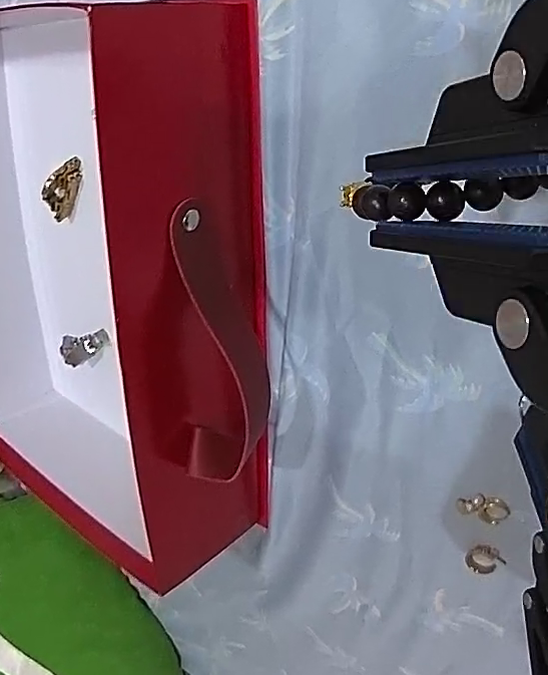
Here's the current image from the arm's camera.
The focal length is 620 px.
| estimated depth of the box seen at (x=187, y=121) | 251 mm. |
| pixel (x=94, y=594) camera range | 620 mm. |
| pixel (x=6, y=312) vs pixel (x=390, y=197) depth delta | 355 mm. |
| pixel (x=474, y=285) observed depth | 90 mm. |
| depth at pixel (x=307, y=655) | 454 mm. |
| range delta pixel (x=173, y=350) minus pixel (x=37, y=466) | -164 mm. |
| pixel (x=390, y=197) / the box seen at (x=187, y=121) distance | 156 mm. |
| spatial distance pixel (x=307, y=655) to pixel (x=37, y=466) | 257 mm. |
